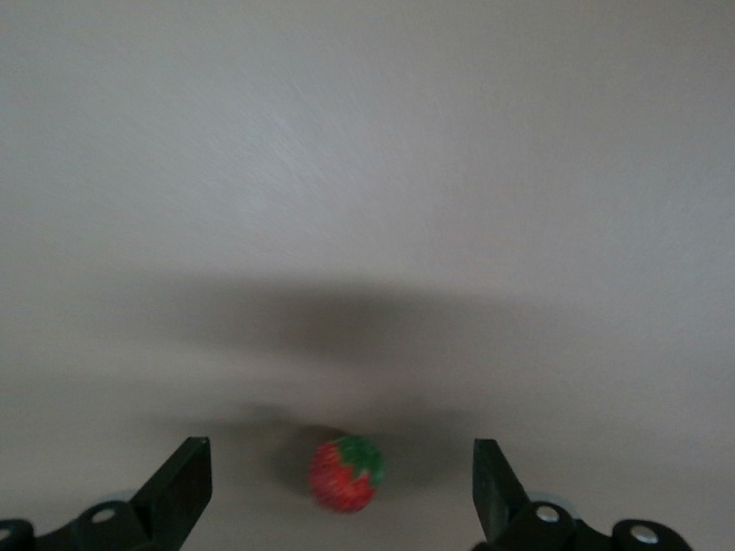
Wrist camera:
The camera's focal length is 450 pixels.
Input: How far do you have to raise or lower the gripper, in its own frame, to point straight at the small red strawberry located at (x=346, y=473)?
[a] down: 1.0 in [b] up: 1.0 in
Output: a
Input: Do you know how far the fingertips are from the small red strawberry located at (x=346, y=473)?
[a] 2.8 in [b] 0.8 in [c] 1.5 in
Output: c
